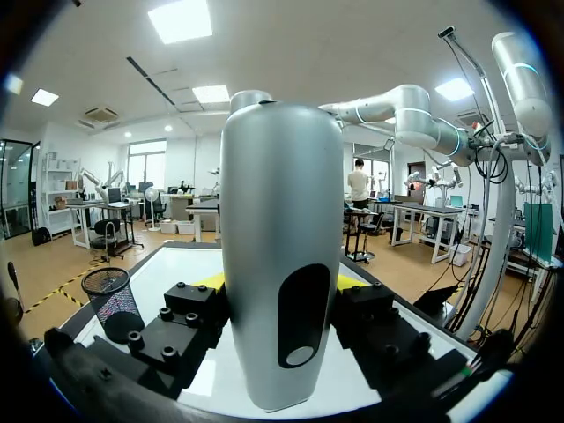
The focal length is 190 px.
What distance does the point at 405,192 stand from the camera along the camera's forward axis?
16.188 ft

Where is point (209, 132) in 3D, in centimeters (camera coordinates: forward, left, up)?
(471.0, 204.0, 207.2)

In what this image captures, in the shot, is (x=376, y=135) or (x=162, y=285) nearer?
(x=162, y=285)

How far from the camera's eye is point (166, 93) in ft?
7.735

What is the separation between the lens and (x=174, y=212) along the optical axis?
367.2cm

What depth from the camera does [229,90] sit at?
2663mm

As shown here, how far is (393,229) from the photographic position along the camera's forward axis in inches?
115.53

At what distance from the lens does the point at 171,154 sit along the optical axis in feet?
15.623

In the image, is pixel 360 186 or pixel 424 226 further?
pixel 424 226

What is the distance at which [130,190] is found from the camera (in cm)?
454.8

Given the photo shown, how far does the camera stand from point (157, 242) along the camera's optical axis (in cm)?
269.5

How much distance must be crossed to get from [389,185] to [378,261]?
3.056 m

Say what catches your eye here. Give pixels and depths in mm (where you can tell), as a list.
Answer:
- cup [111,300]
- probe [277,221]: 70 mm

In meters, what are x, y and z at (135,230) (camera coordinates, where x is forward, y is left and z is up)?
(3.278, 3.348, -0.565)

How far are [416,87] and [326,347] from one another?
65.2 cm

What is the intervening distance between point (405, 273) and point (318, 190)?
2462 mm

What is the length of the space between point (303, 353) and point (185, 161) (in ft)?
18.683

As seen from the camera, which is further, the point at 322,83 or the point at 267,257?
the point at 322,83
